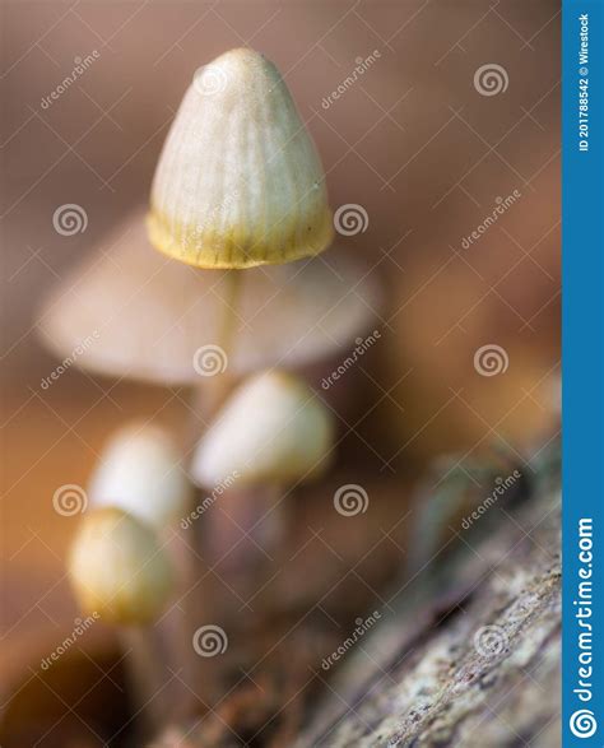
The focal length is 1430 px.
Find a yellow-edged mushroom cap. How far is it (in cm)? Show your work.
Pixel: (240, 173)
Opposite edges: (237, 51), (240, 268)
Size in pixels = √((240 - 237)² + (268 - 51)²) = 217 px
Real size ≈ 1.2 cm
Depth = focal length · real size / size in pixels = 1430 · 1.2 / 217 = 7.9 cm
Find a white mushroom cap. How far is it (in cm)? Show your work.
Pixel: (189, 312)
Opposite edges: (41, 315), (377, 307)
Size in pixels = √((377 - 41)² + (315 - 307)²) = 336 px
Real size ≈ 2.3 cm
Depth = focal length · real size / size in pixels = 1430 · 2.3 / 336 = 9.8 cm
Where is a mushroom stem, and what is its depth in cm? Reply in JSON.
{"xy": [147, 678], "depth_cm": 9.6}
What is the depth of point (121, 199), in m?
0.10
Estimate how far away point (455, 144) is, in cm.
9.7
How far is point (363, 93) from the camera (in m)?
0.10
